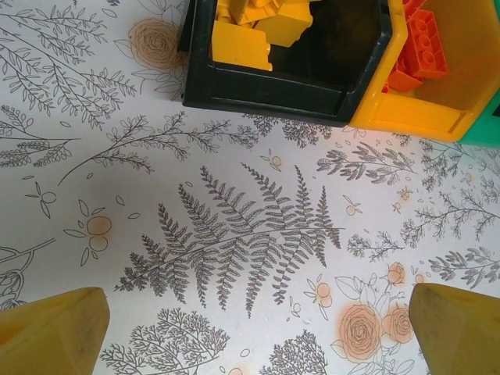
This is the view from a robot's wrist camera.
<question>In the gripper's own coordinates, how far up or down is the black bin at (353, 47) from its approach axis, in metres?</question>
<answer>Up 0.068 m</answer>
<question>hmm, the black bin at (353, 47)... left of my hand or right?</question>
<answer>Right</answer>
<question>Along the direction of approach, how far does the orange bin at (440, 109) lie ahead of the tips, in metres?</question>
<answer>0.177 m</answer>
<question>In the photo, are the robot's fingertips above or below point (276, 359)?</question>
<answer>Above</answer>
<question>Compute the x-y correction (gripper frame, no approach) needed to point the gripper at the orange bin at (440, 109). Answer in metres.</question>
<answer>Right 0.149 m, then up 0.023 m</answer>
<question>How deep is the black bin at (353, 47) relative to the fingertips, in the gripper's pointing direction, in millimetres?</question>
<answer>158 mm</answer>
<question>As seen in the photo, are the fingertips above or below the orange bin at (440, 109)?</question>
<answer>Below</answer>
